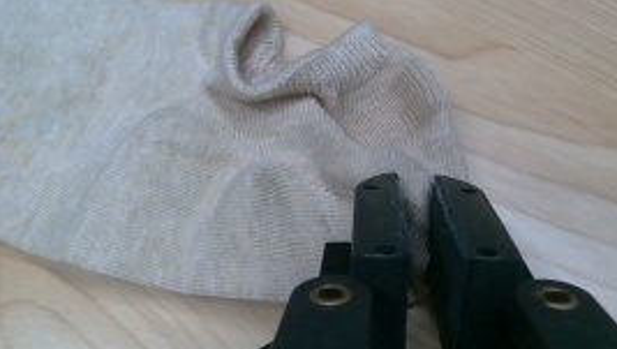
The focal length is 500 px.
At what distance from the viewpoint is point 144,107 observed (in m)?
0.123

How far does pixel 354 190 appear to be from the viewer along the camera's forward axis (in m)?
0.092

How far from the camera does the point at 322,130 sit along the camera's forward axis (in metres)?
0.108

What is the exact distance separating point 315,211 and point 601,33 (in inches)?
3.87

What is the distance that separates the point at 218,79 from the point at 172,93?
13 mm

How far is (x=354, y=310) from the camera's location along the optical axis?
6.5cm

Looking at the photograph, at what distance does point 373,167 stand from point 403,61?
0.027m

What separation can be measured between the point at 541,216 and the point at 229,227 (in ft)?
0.228

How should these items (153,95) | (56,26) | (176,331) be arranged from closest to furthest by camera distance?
(176,331) < (153,95) < (56,26)

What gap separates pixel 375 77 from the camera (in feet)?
0.370

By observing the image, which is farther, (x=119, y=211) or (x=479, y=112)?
(x=479, y=112)

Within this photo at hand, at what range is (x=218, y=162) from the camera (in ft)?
0.357

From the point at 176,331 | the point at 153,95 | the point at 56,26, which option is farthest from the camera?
the point at 56,26

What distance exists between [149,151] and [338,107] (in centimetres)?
4.1

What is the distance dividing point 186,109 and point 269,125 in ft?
0.065

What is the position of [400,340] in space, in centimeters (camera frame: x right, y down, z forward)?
(1.4, 2.6, 7.6)

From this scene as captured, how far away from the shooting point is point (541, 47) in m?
0.133

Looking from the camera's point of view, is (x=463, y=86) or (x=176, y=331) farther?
(x=463, y=86)

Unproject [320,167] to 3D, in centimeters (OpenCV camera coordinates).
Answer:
(0.3, -0.1, 10.4)

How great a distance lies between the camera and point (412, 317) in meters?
0.089

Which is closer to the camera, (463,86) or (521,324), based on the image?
(521,324)

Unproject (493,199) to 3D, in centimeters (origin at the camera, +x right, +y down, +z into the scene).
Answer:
(4.4, 0.6, 11.4)

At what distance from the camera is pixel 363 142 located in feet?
0.358
